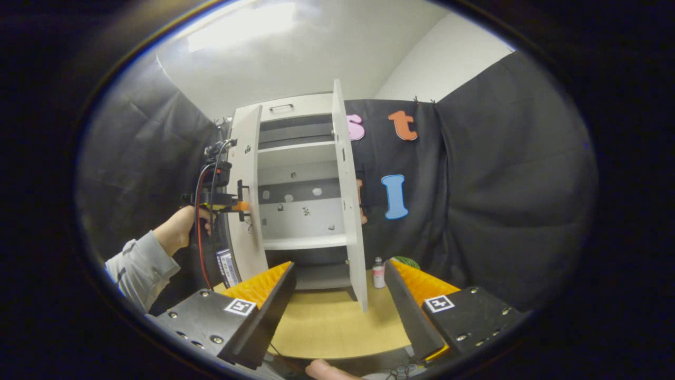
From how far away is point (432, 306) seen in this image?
6.3 cm

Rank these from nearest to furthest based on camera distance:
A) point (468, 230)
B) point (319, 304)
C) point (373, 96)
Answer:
point (319, 304) < point (468, 230) < point (373, 96)

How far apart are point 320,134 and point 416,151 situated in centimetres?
66.6

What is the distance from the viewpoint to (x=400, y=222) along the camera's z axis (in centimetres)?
103.4

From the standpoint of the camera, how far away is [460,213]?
3.037ft

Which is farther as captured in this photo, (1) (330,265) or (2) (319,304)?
(1) (330,265)

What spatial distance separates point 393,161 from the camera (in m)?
1.046

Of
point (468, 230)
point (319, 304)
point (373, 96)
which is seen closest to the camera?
point (319, 304)

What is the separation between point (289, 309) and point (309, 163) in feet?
2.890

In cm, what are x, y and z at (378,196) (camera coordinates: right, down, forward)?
(24.9, 1.8, 103.3)

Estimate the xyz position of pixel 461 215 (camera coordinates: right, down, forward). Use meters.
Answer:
(0.831, 0.165, 0.920)

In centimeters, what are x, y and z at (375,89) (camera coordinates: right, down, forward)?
(55.1, -175.8, 201.5)

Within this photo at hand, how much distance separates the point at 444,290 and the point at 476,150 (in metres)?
1.138

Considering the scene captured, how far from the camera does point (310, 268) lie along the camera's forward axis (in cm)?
86.9

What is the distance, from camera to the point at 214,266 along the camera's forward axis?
75.3cm

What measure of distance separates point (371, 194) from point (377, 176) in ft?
0.444

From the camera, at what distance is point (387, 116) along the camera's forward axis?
1.081 metres

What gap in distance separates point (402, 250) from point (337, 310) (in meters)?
0.638

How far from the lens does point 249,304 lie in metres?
0.066

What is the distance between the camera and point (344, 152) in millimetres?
477

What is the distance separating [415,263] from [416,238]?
256 mm

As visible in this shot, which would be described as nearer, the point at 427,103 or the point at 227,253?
the point at 227,253
